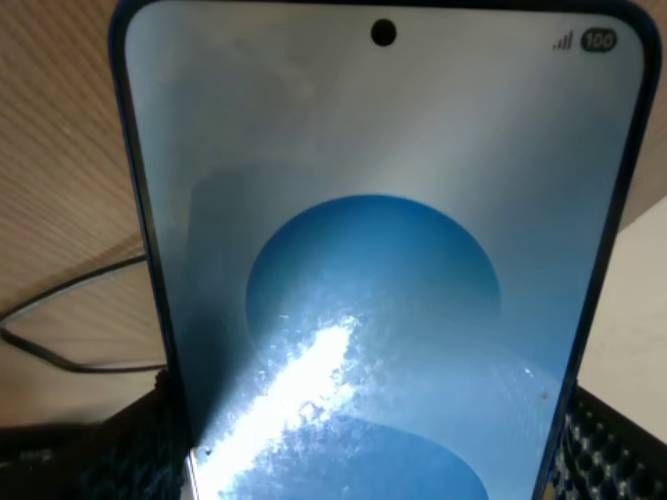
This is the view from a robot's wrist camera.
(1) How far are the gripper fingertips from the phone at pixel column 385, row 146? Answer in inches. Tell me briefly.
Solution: Straight-line range from the fingertips to the phone at pixel column 385, row 146: 2.2 inches.
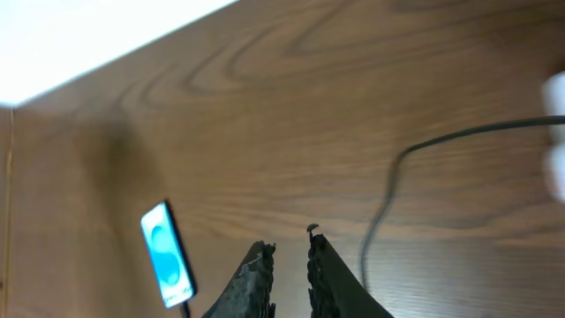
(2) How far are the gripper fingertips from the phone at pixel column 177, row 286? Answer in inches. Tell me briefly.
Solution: Straight-line range from the fingertips to the phone at pixel column 177, row 286: 16.5 inches.
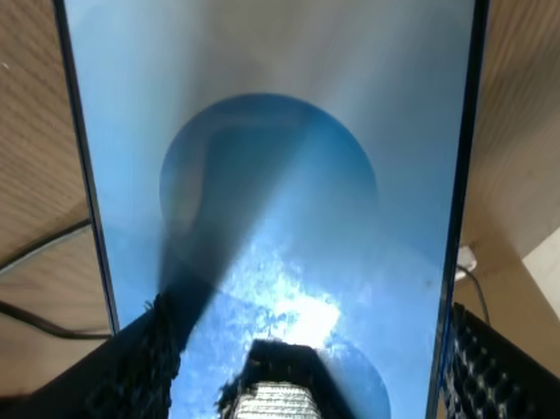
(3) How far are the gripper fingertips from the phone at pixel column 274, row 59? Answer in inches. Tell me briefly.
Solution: Straight-line range from the fingertips to the phone at pixel column 274, row 59: 2.3 inches.
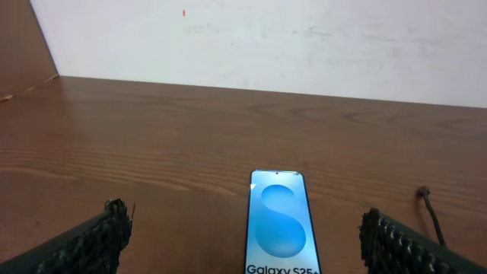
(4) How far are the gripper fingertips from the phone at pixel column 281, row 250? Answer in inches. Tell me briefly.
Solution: Straight-line range from the fingertips to the phone at pixel column 281, row 250: 7.1 inches.
